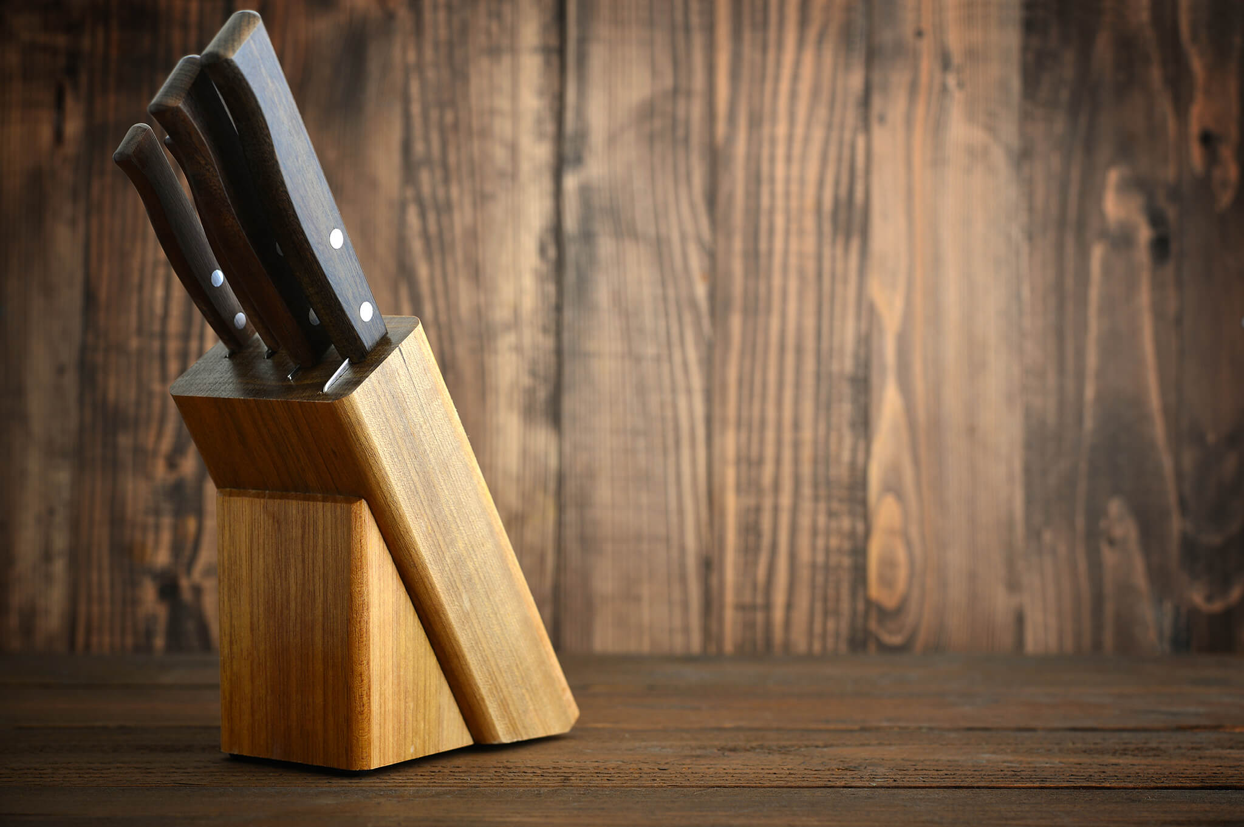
How wide must the gripper open to fit around the wooden knife block at (351, 562)?
Answer:
11.5 cm.
the block base how wide
Answer:
8.0 cm.
From this vantage point, how far off is the wooden knife block at (351, 562)?
Answer:
57.0 cm.
Report the depth value at the block base.
Answer:
57.7 cm.
